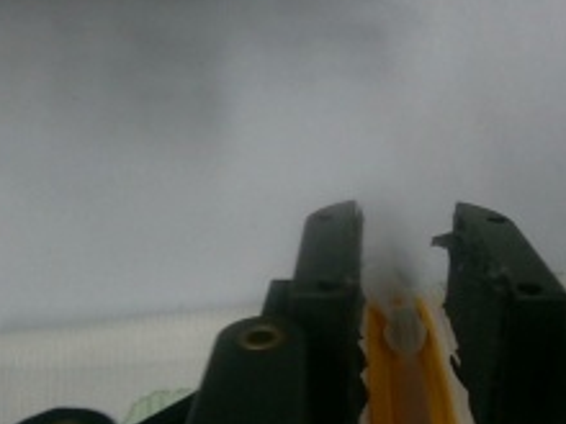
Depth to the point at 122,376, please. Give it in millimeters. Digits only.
126

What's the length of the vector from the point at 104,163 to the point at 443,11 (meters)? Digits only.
0.099

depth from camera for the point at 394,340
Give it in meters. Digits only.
0.105

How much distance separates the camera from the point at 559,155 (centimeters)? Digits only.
13.1

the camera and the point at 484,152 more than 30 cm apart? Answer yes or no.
No

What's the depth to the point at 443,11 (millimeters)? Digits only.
151

